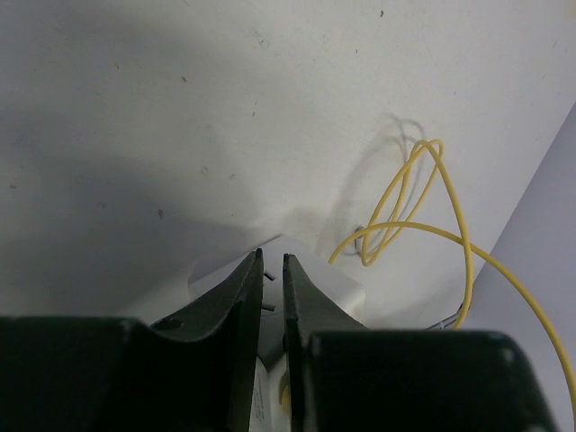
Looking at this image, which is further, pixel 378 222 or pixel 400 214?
pixel 400 214

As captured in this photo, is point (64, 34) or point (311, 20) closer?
point (64, 34)

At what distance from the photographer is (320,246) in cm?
22.9

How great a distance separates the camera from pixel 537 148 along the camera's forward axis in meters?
0.554

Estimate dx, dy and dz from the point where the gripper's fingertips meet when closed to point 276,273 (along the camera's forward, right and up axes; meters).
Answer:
(0.016, 0.001, -0.008)

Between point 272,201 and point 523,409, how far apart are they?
0.504 feet

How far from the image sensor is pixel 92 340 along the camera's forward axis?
33mm

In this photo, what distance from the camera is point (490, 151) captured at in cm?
38.9

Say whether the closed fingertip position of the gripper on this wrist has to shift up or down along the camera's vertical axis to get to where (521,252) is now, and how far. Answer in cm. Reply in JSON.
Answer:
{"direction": "down", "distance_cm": 5.1}

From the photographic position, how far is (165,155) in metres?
0.128

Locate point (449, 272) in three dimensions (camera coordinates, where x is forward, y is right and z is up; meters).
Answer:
(0.501, 0.233, -0.077)

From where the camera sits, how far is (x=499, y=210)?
560mm

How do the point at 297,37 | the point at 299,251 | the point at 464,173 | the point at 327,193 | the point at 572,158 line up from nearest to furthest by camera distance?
the point at 297,37 → the point at 299,251 → the point at 327,193 → the point at 464,173 → the point at 572,158

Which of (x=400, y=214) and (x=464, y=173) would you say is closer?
(x=400, y=214)

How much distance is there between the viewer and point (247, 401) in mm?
103

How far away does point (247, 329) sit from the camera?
100 mm

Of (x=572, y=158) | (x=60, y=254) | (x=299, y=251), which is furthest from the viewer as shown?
(x=572, y=158)

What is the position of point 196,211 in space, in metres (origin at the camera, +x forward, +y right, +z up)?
(0.149, -0.038, 0.003)

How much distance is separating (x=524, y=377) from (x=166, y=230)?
13.2cm

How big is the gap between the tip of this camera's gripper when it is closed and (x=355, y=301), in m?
0.045

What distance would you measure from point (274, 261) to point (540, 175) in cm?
72.7

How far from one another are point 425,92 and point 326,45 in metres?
0.108

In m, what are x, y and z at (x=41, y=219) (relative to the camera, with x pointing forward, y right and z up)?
(0.109, -0.076, 0.000)

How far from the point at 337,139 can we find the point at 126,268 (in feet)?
0.404

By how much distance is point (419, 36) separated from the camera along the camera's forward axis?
8.00 inches

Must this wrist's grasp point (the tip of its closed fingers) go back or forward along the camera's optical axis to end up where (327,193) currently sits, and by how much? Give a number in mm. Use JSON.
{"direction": "forward", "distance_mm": 59}

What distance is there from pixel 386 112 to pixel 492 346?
200mm
